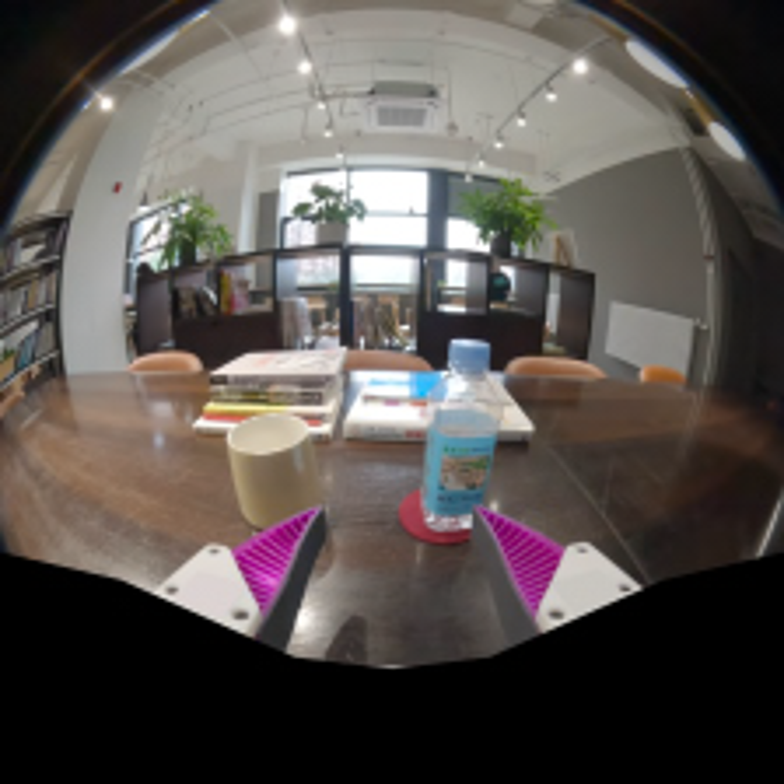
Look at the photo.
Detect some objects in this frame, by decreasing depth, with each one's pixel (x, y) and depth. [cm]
green potted plant: [330, 211]; 156.6 cm
green potted plant: [512, 215]; 145.7 cm
green potted plant: [194, 225]; 137.6 cm
orange chair: [355, 358]; 86.4 cm
orange chair: [523, 365]; 86.2 cm
orange chair: [180, 362]; 84.3 cm
book: [299, 365]; 53.4 cm
book: [204, 425]; 42.5 cm
red round coaster: [411, 512]; 29.0 cm
beige mug: [274, 474]; 23.5 cm
clear plastic water bottle: [463, 411]; 22.7 cm

